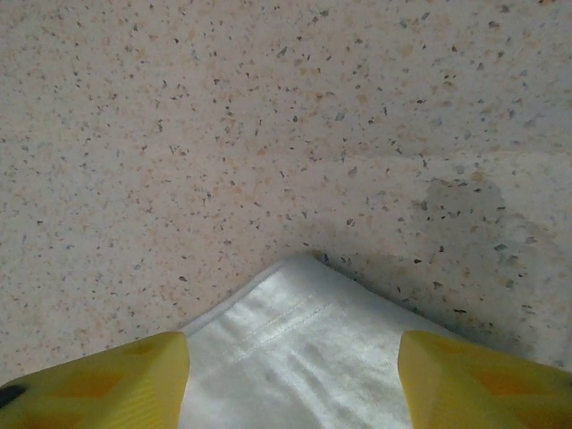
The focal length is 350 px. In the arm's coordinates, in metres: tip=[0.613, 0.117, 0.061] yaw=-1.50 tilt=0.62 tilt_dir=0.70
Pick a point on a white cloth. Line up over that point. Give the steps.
White cloth: at (297, 352)
Spot straight below the gripper: (335, 313)
Error right in the image ≈ -0.015 m
Error up in the image ≈ -0.017 m
Image right, in the arm's axes = (cos(yaw), sin(yaw)) = (cos(-1.50), sin(-1.50)) = (0.071, -0.997)
Image up, in the arm's axes = (-sin(yaw), cos(yaw)) = (0.997, 0.071)
Move = error right × image right + error up × image up = -0.015 × (0.071, -0.997) + (-0.017) × (0.997, 0.071) = (-0.018, 0.014) m
New position = tip + move = (0.613, 0.117) + (-0.018, 0.014) = (0.595, 0.131) m
Distance to move = √((-0.018)² + 0.014²) = 0.023 m
Lined up to begin with (within 0.02 m)? 0.023 ≥ 0.02, so no
